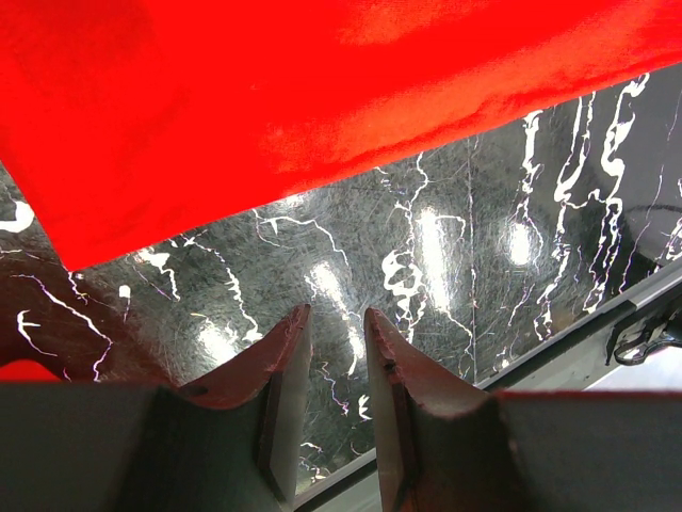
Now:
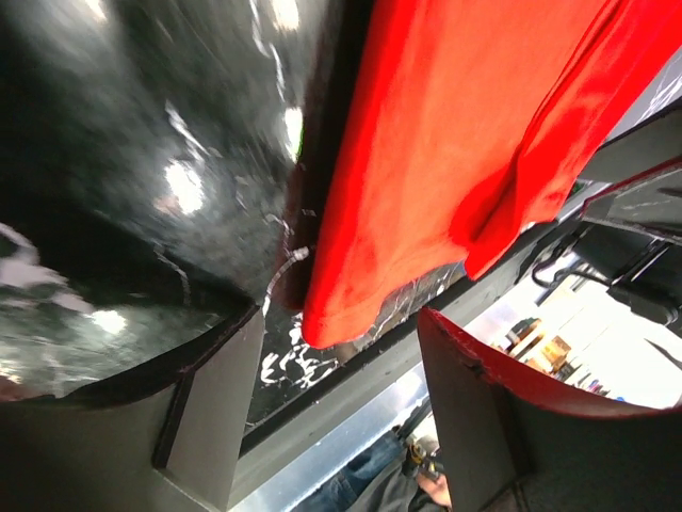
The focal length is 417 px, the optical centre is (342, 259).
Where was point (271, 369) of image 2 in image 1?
[365, 407]
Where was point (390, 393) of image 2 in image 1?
hidden
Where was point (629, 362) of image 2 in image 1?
out of view
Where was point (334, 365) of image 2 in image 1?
hidden
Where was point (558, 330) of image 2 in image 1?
out of view
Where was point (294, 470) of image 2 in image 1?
out of view
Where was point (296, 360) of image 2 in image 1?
hidden
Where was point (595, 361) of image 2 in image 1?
out of view
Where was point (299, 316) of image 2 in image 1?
hidden
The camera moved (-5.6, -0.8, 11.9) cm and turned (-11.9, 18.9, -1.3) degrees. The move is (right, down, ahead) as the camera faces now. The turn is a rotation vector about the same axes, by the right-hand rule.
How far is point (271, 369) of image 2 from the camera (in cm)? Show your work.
In image 1: (365, 407)
Lens distortion: small
Corrected for the turn = (365, 407) rotated by (11.9, -18.9, 1.3) degrees = (224, 317)
Shift in y = 317 − 369 = -52 px
Pixels from centre = 317 − 259 = 58 px
Depth = (focal length × move down − pixels from centre × move ahead) ÷ shift = (417 × (-0.8) − 58 × 11.9) ÷ (-52) = (-333.6 − 690.2) ÷ (-52) = -1023.8 ÷ (-52) = 19.7 cm
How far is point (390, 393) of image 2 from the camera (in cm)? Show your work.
In image 1: hidden, so can't triangulate
Depth ≈ 47.0 cm
